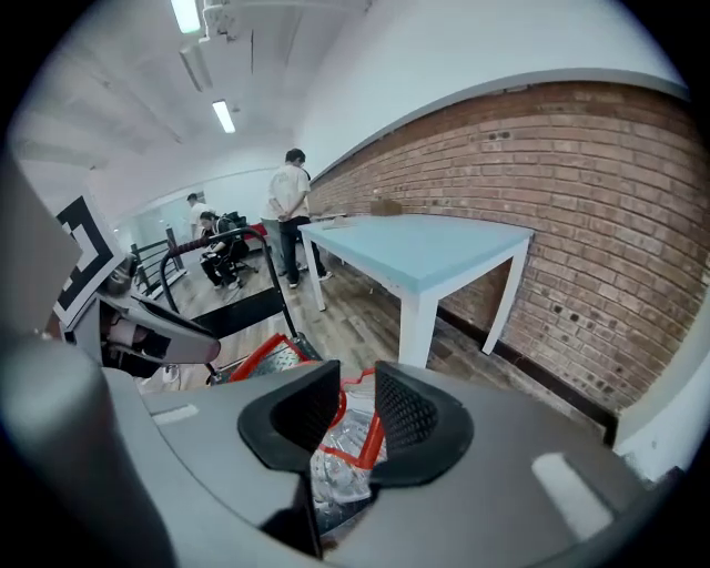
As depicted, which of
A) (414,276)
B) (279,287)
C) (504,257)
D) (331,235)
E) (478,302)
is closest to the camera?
(414,276)

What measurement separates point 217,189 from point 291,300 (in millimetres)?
3883

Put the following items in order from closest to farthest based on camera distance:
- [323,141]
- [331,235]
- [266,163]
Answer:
1. [331,235]
2. [323,141]
3. [266,163]

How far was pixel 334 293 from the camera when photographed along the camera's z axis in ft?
5.69

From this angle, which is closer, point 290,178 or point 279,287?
point 279,287

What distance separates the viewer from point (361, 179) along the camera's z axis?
5.442 ft

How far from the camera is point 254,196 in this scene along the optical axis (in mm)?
3498

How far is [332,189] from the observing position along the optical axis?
2.42 meters

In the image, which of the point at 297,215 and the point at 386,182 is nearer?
the point at 386,182

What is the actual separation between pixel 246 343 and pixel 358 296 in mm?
1068

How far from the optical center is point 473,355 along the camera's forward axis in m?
0.86

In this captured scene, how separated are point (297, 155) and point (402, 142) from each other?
1.15 meters

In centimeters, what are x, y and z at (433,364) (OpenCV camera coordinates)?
(43.4, 48.6, 87.2)

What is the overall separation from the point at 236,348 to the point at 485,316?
1.75 m

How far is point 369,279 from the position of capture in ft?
6.40

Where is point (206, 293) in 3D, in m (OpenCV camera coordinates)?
(-2.304, 0.184, 2.021)

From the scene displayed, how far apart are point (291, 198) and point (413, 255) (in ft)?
5.44

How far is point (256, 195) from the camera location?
11.513 ft

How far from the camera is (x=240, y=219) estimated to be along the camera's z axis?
7.891 feet

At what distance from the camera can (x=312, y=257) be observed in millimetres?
1279

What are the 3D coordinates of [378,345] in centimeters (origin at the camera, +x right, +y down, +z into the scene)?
(13.2, 42.3, 105.4)

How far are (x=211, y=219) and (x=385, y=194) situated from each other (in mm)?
2339
